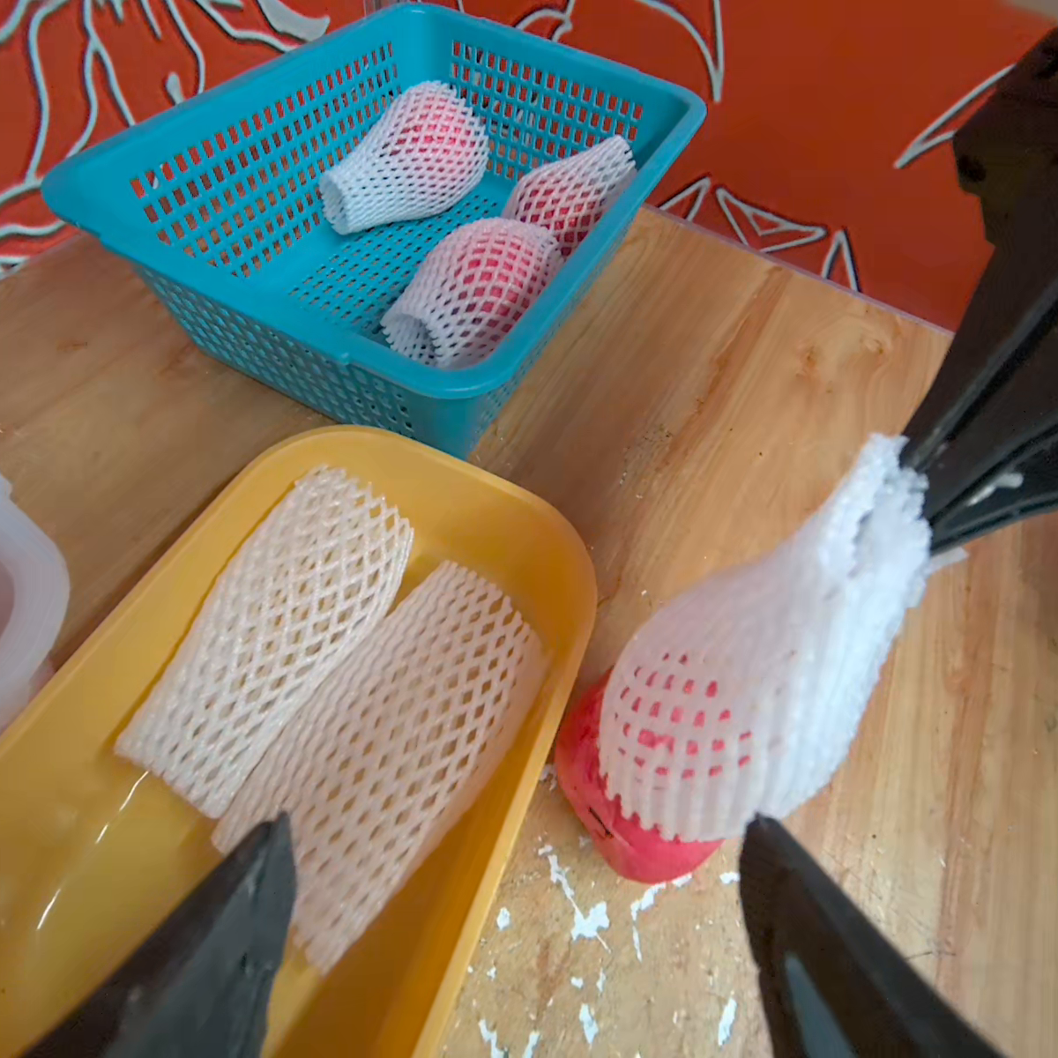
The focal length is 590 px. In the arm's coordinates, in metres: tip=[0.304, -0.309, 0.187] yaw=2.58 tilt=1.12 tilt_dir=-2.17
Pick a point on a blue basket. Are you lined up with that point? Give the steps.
Blue basket: pixel (192, 192)
Going straight down, the gripper lands at: (489, 916)
Error right in the picture ≈ -0.192 m
Error up in the picture ≈ 0.349 m
Picture right, in the arm's axes = (cos(yaw), sin(yaw)) = (cos(2.58), sin(2.58)) = (-0.846, 0.533)
Picture up, in the arm's axes = (-sin(yaw), cos(yaw)) = (-0.533, -0.846)
Move = error right × picture right + error up × picture up = -0.192 × (-0.846, 0.533) + 0.349 × (-0.533, -0.846) = (-0.024, -0.398) m
Goal = tip + move = (0.304, -0.309) + (-0.024, -0.398) = (0.280, -0.707) m
Distance to move = √((-0.024)² + (-0.398)²) = 0.399 m
Lined up (within 0.02 m)? 0.399 ≥ 0.02, so no
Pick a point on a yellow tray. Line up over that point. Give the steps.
Yellow tray: pixel (63, 850)
Going straight down, the gripper lands at: (489, 916)
Error right in the picture ≈ -0.157 m
Error up in the picture ≈ 0.023 m
Picture right, in the arm's axes = (cos(yaw), sin(yaw)) = (cos(2.58), sin(2.58)) = (-0.846, 0.533)
Picture up, in the arm's axes = (-sin(yaw), cos(yaw)) = (-0.533, -0.846)
Move = error right × picture right + error up × picture up = -0.157 × (-0.846, 0.533) + 0.023 × (-0.533, -0.846) = (0.121, -0.103) m
Goal = tip + move = (0.304, -0.309) + (0.121, -0.103) = (0.425, -0.412) m
Distance to move = √(0.121² + (-0.103)²) = 0.159 m
Lined up already (within 0.02 m)? 0.159 ≥ 0.02, so no
